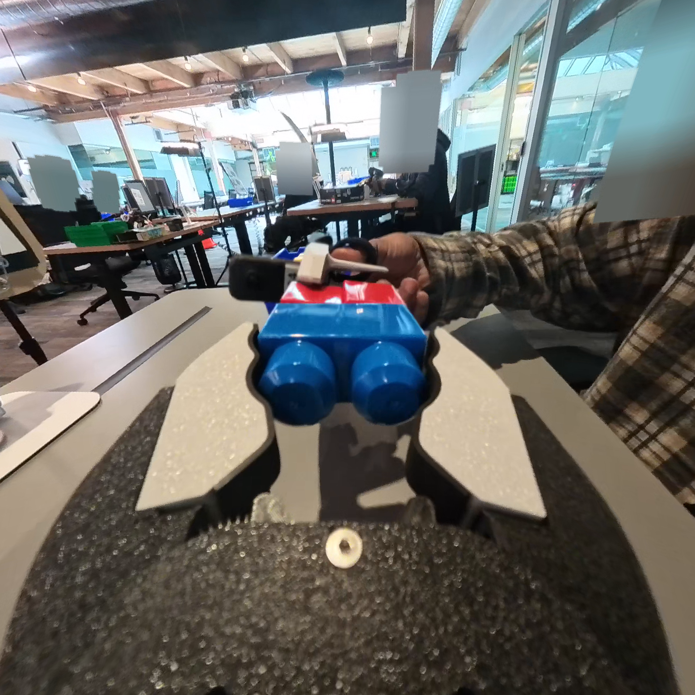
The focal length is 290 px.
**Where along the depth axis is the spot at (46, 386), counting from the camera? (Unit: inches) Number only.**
16.3

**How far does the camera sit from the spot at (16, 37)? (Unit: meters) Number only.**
3.457

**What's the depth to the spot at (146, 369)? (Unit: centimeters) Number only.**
43.5

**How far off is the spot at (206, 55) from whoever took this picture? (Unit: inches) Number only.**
194.7

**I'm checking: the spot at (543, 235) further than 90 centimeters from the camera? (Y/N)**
N

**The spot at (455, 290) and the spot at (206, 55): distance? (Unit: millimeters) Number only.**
7191

